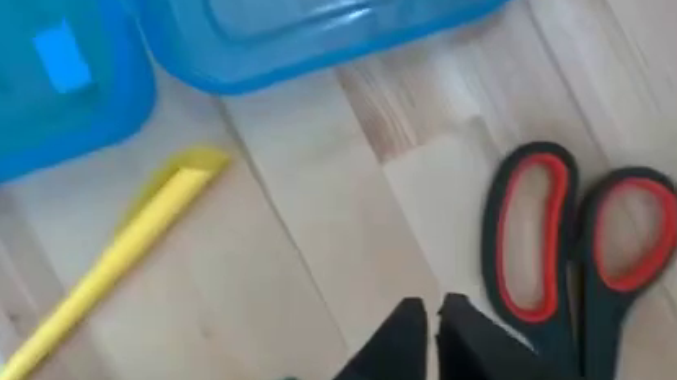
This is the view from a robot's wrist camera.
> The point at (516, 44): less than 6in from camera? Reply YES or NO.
NO
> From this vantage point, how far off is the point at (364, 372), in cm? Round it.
7cm
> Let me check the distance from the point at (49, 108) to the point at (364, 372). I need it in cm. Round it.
20cm
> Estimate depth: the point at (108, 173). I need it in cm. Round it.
22cm
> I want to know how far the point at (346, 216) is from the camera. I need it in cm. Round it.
21cm
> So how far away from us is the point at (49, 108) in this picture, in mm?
219mm
